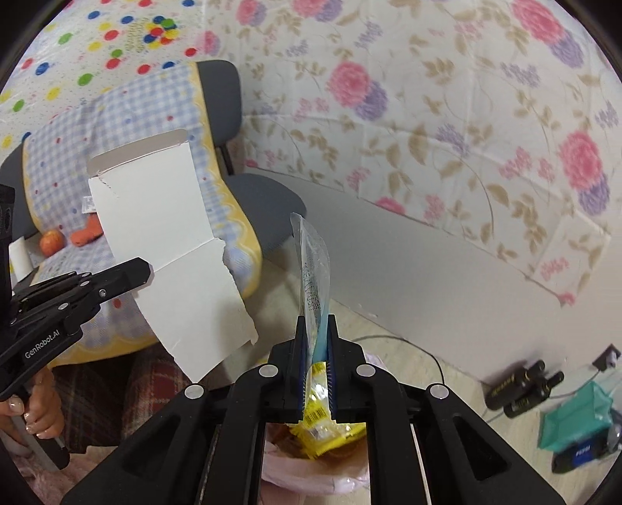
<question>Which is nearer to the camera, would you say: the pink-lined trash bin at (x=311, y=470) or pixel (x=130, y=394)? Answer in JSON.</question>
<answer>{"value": "pixel (x=130, y=394)"}</answer>
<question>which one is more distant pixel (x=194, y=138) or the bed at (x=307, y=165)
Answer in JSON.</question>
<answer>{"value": null}</answer>
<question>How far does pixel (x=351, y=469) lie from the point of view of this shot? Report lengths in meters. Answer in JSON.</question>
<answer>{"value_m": 0.292}</answer>
